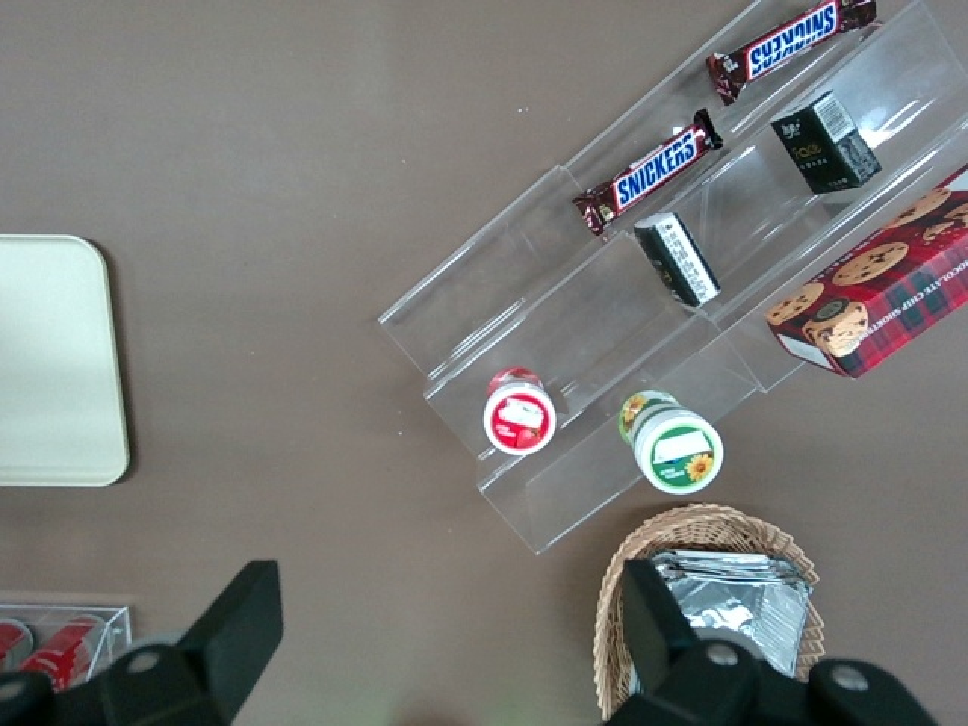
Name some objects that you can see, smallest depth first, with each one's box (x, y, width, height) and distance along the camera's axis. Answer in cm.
- white red-lidded cup: [482, 368, 75, 87], 39.7 cm
- small black box: [634, 213, 86, 94], 43.0 cm
- brown chocolate bar: [573, 109, 150, 125], 49.3 cm
- silver foil package: [652, 551, 160, 125], 58.0 cm
- clear plastic bin: [381, 0, 587, 552], 60.1 cm
- brown wicker basket: [593, 504, 231, 216], 61.7 cm

